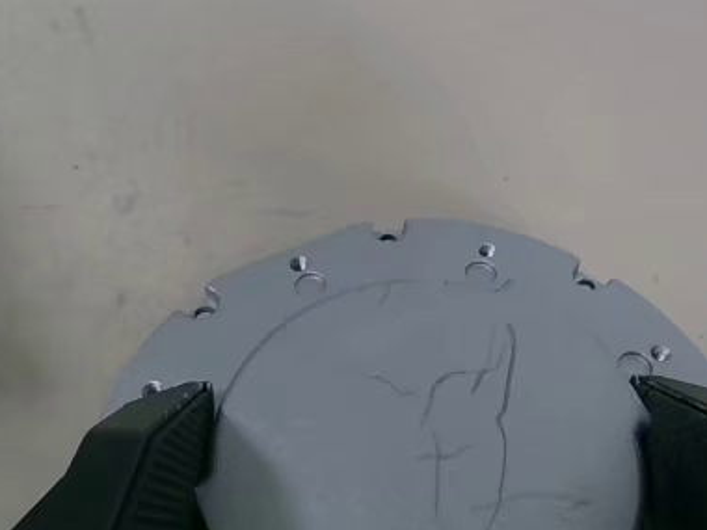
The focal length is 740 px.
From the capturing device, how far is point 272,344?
101 millimetres

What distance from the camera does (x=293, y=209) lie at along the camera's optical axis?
0.162 metres

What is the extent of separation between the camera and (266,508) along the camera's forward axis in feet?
0.279

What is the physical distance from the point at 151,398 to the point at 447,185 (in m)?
0.094

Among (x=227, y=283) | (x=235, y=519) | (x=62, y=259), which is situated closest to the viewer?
(x=235, y=519)

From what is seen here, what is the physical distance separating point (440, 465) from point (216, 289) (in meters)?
0.045

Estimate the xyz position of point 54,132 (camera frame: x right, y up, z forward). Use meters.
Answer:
(-0.071, 0.031, 0.176)

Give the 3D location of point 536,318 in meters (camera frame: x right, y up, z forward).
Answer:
(0.025, -0.008, 0.102)

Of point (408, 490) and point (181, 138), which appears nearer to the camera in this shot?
point (408, 490)

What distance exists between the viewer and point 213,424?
9.4 cm

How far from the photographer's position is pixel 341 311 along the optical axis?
0.340ft

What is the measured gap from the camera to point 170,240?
6.17 inches

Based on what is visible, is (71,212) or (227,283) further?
(71,212)

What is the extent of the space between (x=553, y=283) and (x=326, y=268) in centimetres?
3.4

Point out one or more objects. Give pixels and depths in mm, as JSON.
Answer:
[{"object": "lid", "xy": [428, 456], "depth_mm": 89}]

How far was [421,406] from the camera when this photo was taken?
93mm

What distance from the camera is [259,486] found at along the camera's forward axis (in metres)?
0.087

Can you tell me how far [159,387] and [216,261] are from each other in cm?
5.5
